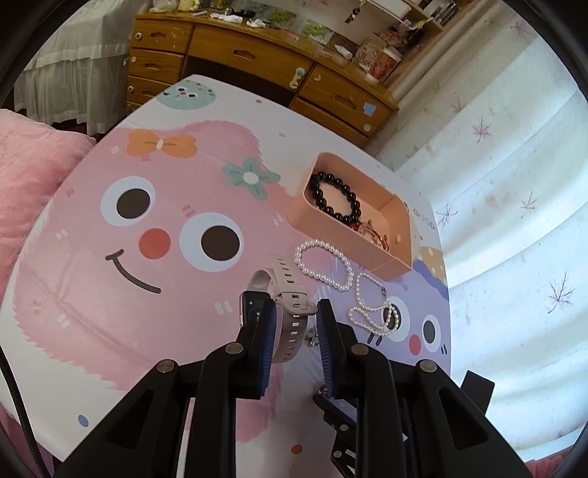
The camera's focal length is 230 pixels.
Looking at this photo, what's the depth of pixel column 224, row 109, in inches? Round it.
~13 in
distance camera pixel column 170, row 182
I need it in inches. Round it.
~9 in
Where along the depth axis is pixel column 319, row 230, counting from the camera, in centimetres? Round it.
~27 cm
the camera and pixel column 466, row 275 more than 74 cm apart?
nope
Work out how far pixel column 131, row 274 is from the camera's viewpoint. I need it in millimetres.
~173 mm
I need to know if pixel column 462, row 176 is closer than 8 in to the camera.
nope
